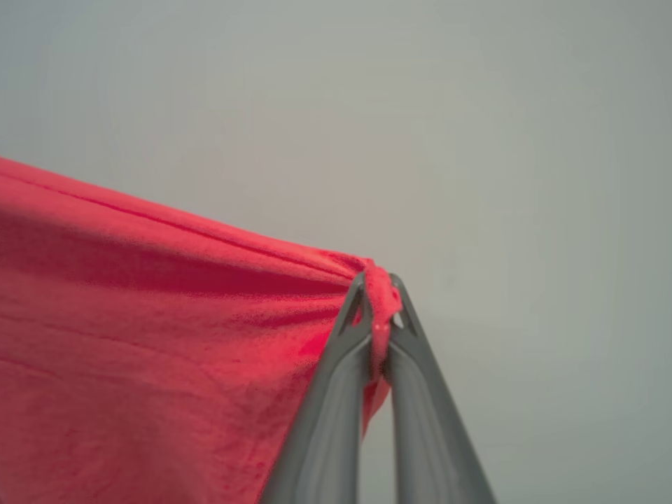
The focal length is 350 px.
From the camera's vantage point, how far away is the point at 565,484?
0.385 m

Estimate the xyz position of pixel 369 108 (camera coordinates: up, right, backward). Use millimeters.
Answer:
(148, 34, -351)

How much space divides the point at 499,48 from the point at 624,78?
0.113 meters

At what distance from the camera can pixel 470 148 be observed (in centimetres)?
33.9

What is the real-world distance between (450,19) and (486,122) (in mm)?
101

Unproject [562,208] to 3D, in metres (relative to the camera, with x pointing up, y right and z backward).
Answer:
(0.044, 0.227, -0.325)

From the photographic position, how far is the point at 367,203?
0.385 metres

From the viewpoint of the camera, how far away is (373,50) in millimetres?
333

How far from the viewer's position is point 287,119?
37.1 cm

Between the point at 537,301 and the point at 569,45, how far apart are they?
252mm

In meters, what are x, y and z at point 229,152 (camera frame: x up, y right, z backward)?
(0.113, -0.119, -0.398)

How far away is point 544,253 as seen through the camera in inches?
13.58

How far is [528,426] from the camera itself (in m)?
0.387

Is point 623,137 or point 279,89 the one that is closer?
point 623,137

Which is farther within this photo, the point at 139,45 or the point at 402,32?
the point at 139,45

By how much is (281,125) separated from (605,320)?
423 millimetres

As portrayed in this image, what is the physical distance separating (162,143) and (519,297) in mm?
438

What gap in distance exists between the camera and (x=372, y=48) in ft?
1.092

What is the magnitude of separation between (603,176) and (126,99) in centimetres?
50.1

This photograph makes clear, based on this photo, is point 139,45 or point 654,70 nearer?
point 654,70

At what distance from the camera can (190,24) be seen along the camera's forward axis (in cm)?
35.8
